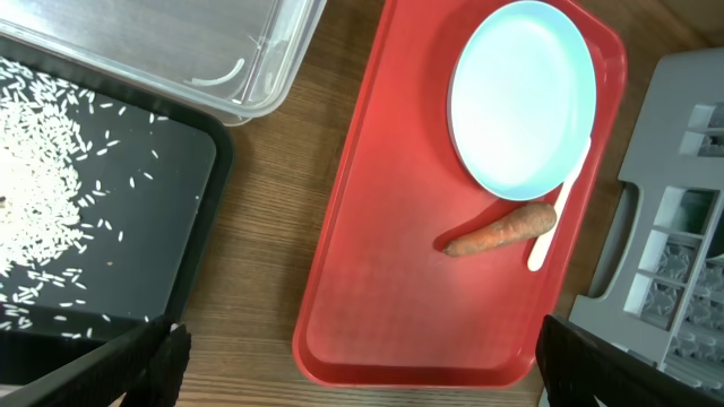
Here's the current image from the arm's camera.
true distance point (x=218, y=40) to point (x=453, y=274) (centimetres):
28.9
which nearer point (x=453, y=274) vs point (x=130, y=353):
point (x=130, y=353)
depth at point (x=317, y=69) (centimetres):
28.7
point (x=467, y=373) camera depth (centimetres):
39.5
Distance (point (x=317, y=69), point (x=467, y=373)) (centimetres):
34.2
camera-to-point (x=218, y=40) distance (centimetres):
25.1
